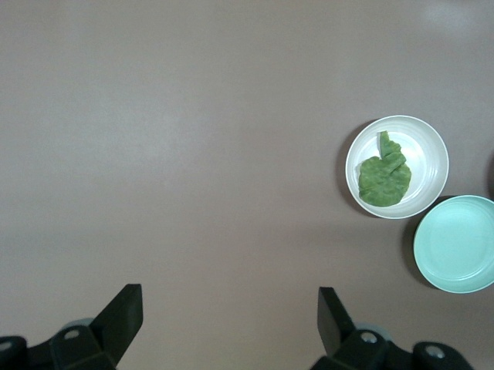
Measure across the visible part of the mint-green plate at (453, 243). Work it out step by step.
Actual span ~ 19.3 cm
Edges: (453, 197), (453, 292)
Span in pixels = 292 - 197 = 95 px
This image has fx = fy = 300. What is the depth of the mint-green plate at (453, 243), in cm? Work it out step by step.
Distance = focal length * actual span / span in pixels = 300 * 19.3 / 95 = 60.9 cm
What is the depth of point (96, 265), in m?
0.609
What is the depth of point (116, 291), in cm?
61.5
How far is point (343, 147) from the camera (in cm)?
58.7
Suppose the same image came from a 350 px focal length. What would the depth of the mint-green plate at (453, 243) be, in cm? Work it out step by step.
Distance = focal length * actual span / span in pixels = 350 * 19.3 / 95 = 71.1 cm
